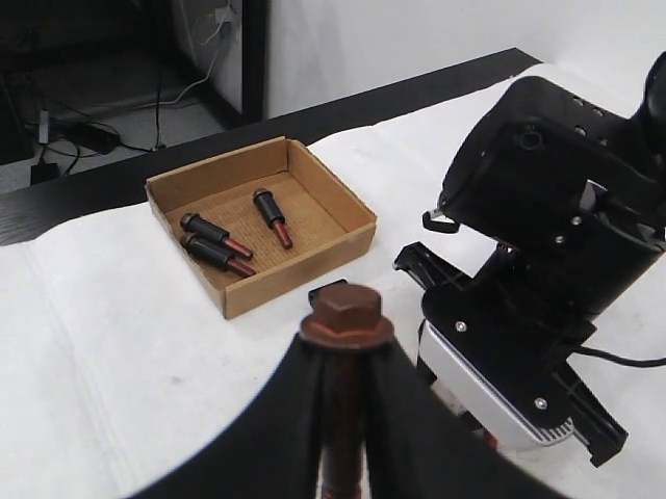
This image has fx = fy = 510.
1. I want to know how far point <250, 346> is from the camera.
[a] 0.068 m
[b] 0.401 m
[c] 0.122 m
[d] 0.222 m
b
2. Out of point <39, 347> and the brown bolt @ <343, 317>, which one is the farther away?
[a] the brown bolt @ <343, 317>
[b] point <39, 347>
b
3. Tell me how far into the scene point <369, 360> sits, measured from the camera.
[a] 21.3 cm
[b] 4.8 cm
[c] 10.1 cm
c
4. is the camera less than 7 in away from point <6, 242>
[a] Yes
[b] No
b
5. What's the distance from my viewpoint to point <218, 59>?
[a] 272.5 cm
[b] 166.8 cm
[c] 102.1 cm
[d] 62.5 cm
b
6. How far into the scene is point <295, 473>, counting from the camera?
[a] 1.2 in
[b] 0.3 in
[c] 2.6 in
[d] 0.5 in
c
